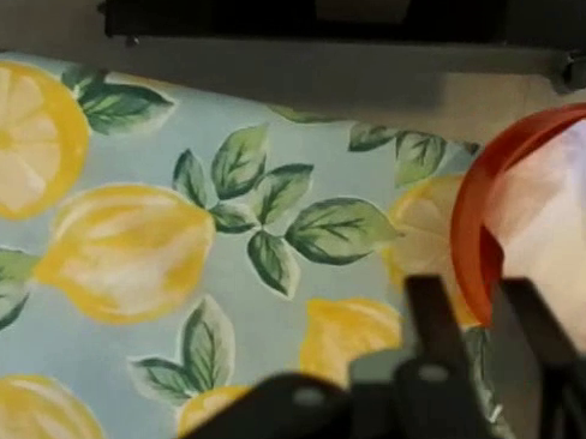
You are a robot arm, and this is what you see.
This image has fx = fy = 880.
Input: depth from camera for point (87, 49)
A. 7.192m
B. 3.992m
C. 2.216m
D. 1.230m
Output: D.
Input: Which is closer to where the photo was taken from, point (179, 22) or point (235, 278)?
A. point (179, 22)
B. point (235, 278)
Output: B.
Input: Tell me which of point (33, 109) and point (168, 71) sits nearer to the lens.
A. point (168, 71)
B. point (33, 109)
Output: B.
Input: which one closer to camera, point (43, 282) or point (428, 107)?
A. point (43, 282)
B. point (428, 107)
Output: A.
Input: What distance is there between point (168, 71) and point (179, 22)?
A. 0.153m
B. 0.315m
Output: A.
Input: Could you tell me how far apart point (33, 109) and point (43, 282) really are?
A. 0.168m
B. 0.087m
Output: B.
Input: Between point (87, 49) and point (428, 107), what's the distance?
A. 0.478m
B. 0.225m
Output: A.
